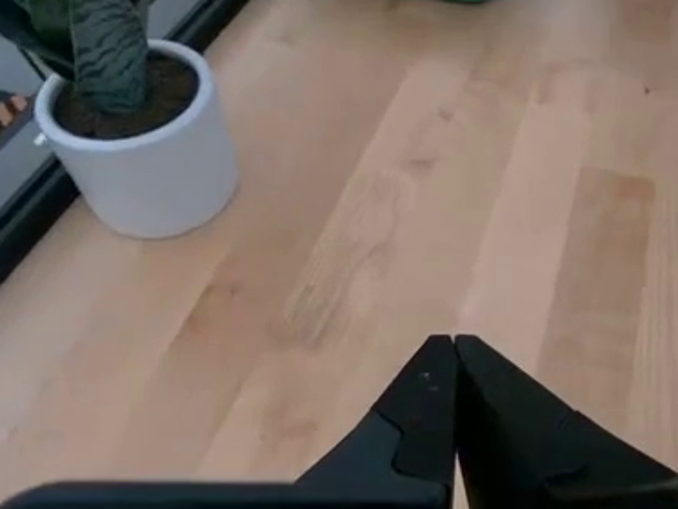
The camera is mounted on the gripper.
Depth to point (124, 28), please.
283 millimetres
If I'm looking through this camera, how far away is point (489, 160)?
387 millimetres
Could you figure out which of point (617, 415) and point (420, 228) is farther away?
point (420, 228)
What's the depth to point (442, 326)?
315 millimetres
Give me the range from the camera to point (224, 286).
344 millimetres
